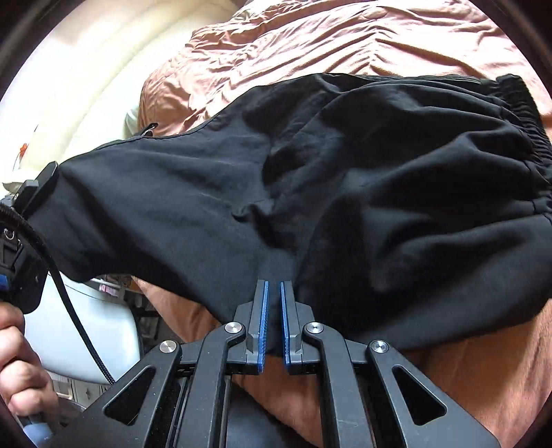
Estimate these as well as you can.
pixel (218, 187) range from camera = 0.165 m.
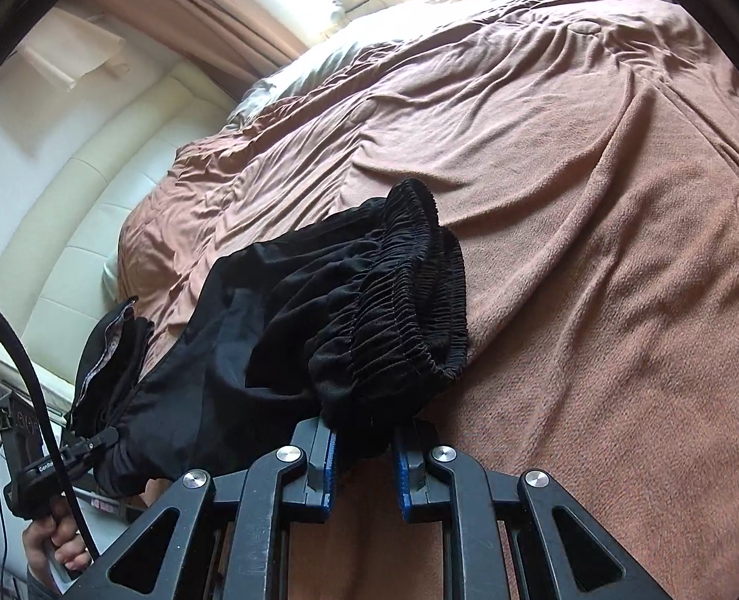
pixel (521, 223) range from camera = 0.177 m.
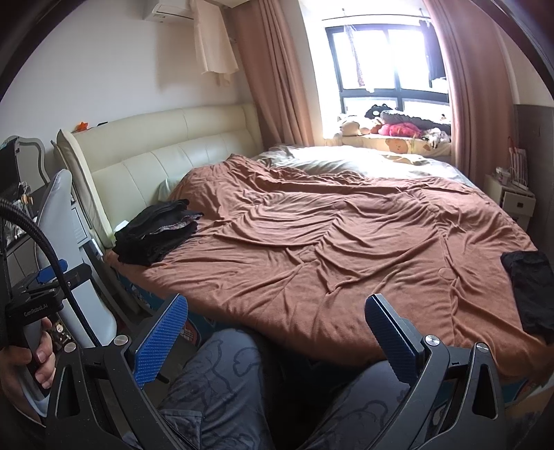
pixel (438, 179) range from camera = 0.859 m.
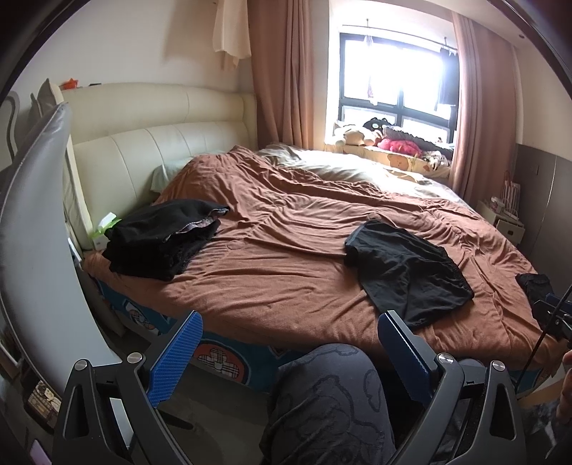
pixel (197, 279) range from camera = 0.472 m.
